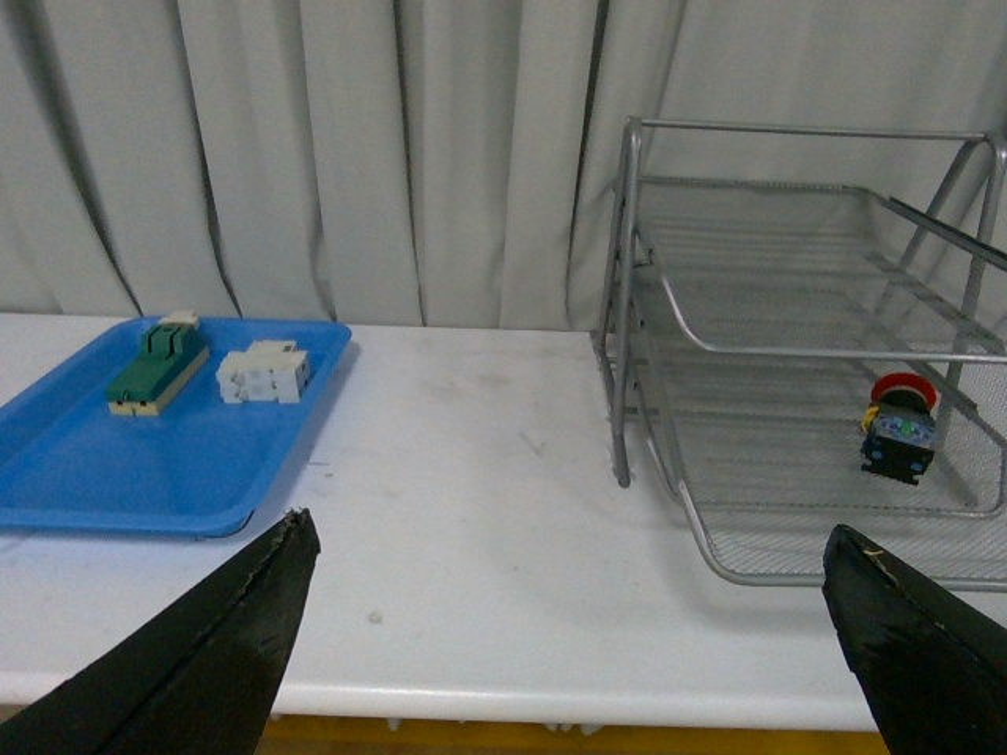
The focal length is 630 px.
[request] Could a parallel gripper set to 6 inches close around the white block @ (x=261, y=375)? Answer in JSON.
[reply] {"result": true}
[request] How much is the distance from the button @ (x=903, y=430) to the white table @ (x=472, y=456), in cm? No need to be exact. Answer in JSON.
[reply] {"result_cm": 32}
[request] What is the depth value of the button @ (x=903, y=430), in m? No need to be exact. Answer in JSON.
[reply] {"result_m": 0.39}
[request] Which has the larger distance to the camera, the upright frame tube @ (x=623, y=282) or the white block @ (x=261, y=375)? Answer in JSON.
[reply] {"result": "white block"}
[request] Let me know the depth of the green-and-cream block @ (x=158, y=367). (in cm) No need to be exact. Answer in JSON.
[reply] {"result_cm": 62}
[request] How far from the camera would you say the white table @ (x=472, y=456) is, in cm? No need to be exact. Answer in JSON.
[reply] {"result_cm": 54}
